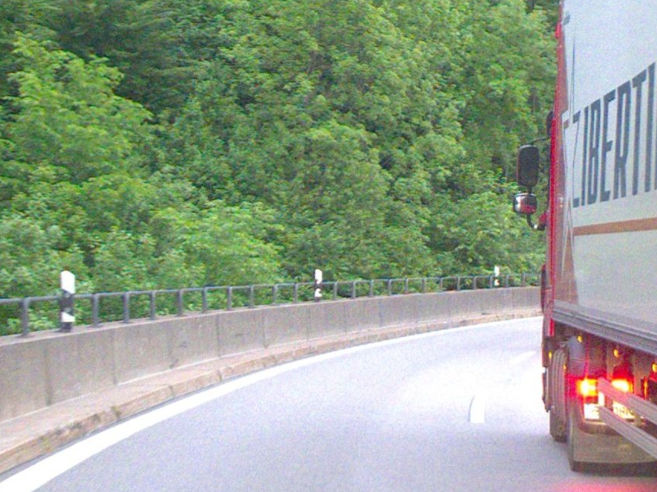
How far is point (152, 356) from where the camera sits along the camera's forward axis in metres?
32.9

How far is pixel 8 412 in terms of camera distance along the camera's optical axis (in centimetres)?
2291

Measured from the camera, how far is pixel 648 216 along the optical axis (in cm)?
1671

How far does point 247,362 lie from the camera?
127 ft

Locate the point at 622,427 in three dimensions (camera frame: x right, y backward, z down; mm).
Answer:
(2161, -19382, 1328)

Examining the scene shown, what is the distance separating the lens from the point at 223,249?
7854 cm

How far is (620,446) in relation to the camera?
19.5 m

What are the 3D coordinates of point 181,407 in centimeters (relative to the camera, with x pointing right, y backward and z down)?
(-163, -2927, 180)

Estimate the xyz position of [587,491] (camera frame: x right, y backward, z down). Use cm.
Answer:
(188, -1908, 177)

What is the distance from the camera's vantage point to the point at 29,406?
79.1 feet

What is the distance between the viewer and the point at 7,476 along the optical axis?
1850 centimetres

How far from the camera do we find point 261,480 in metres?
19.3
